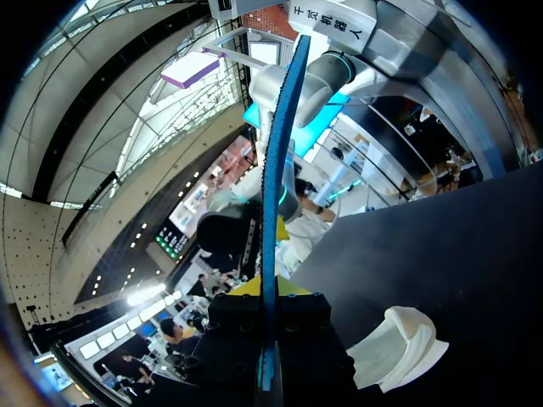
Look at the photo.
Out of the insole at (273, 170) and pixel (383, 189), closest to the camera is the insole at (273, 170).
The estimated depth of pixel (144, 200) from the camera is 4.9 m.
The z-distance from the camera to pixel (127, 190) is 4.7 m.
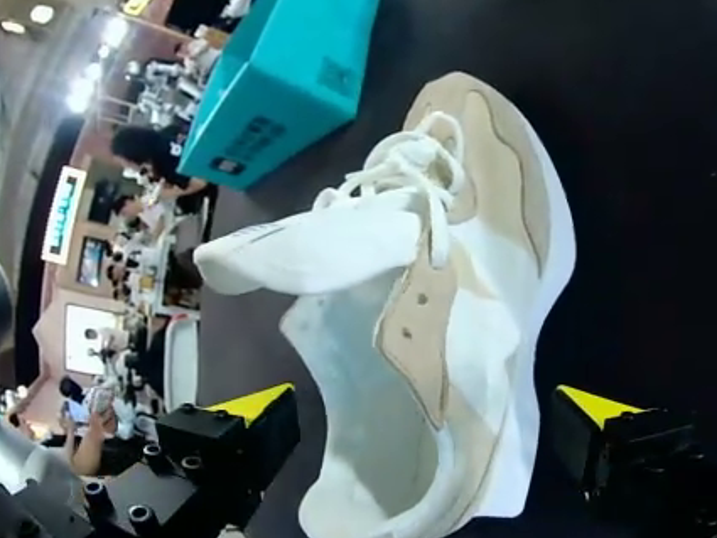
Out of the tongue at (302, 255) and the shoe at (436, 338), closest to the camera is the tongue.
The z-distance from the camera to pixel (296, 64) is 0.3 m.
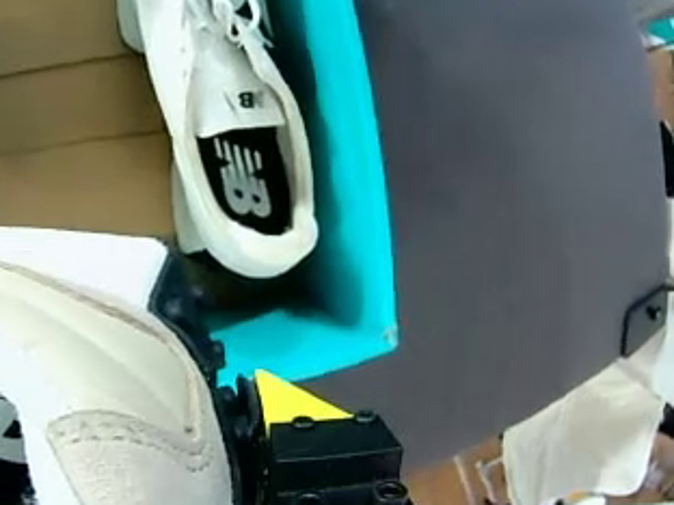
Out of pixel (526, 428) and pixel (415, 186), closest to the camera is pixel (415, 186).
The z-distance from the camera to pixel (178, 199) is 0.3 m.
